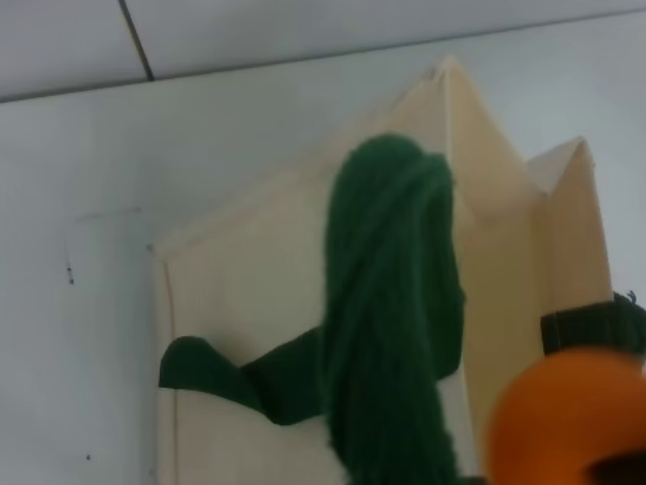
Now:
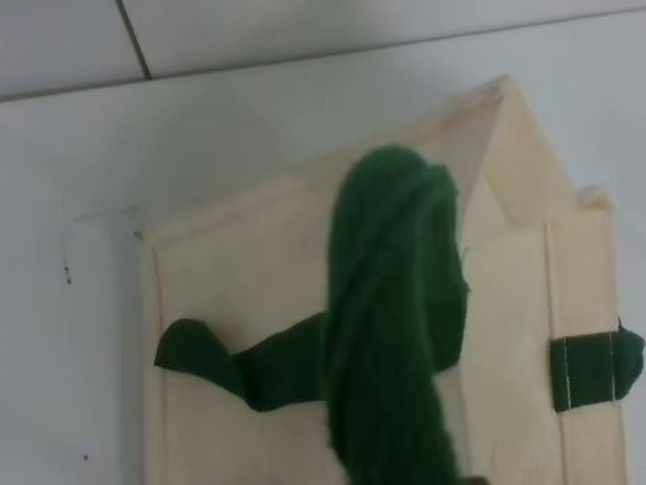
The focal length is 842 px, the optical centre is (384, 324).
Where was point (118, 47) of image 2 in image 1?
[120, 48]
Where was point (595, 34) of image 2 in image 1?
[597, 32]
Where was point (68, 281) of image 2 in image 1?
[70, 281]
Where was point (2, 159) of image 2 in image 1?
[3, 160]
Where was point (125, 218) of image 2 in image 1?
[127, 219]
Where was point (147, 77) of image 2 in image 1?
[150, 77]
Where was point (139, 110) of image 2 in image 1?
[141, 111]
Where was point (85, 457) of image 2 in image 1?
[88, 459]
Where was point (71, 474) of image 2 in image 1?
[75, 476]
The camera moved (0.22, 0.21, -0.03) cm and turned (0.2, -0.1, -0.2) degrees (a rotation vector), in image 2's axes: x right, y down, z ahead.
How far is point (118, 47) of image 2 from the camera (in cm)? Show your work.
Match in image 1: (120, 48)
Lens distortion: small
With the camera's turn undone = (120, 48) rotated by (-0.2, 0.1, 0.2) degrees = (123, 50)
Disparity in x = 123 - 118 = 5 px, too small to triangulate
Estimated depth ≈ 50.7 cm
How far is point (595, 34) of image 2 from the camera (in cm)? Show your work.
Match in image 1: (597, 32)
Lens distortion: small
With the camera's turn undone = (597, 32) rotated by (-0.2, 0.1, 0.2) degrees = (599, 36)
Disparity in x = 599 - 595 = 4 px, too small to triangulate
Estimated depth ≈ 54.5 cm
